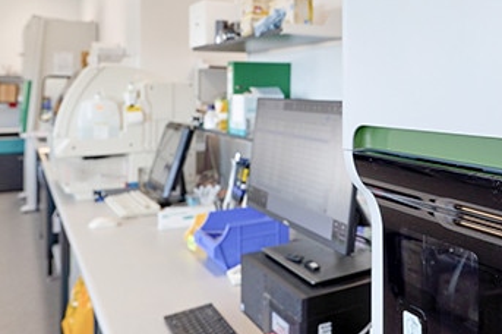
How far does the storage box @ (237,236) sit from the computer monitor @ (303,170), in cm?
40.2 centimeters
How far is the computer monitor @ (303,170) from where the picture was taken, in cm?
133.9 centimeters
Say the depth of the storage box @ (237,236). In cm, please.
163.4 centimeters
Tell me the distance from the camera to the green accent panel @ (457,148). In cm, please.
73.1 centimeters
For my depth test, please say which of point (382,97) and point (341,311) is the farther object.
point (341,311)
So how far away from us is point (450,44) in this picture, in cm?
70.1 centimeters
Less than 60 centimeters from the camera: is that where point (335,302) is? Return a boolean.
false
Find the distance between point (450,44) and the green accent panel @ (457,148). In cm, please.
14.7 centimeters
